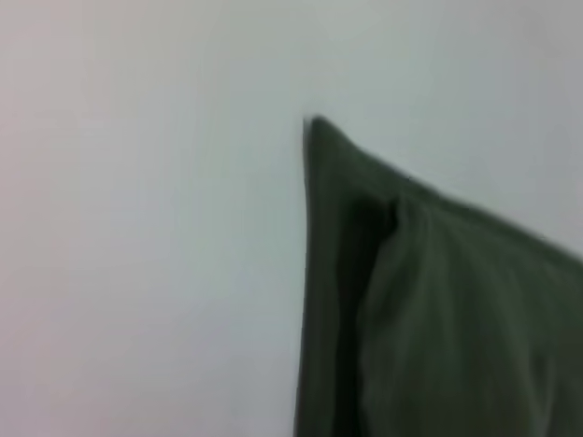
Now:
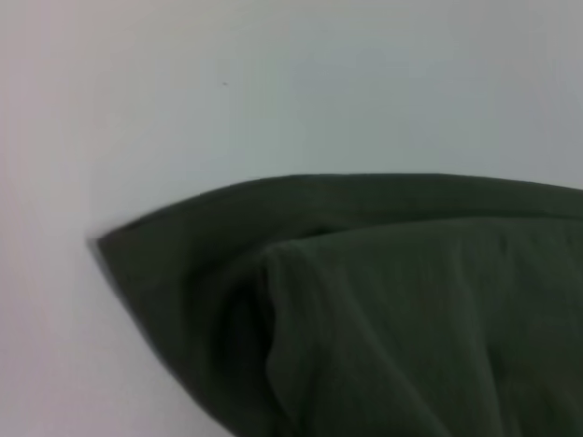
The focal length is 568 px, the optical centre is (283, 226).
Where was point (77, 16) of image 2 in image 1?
[318, 86]
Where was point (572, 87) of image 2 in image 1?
out of view
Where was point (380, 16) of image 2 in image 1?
[479, 117]
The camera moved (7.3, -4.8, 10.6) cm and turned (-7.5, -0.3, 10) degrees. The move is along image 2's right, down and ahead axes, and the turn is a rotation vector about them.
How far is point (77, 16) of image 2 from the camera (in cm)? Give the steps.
Same point in image 1: (318, 86)
Lens distortion: small
Corrected for the turn = (318, 86) rotated by (7.5, 0.3, -10) degrees = (290, 0)
Shift in x = 290 - 77 = 213 px
Pixels from centre = 290 - 283 = 7 px
Depth = (focal length * move right - pixels from centre * move ahead) / shift = (568 * 7.3 - 7 * 10.6) / 213 = (4146.4 - 74.2) / 213 = 4072.2 / 213 = 19.1 cm
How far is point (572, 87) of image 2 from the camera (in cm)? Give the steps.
Same point in image 1: out of view, so can't triangulate
Depth ~ 37.8 cm
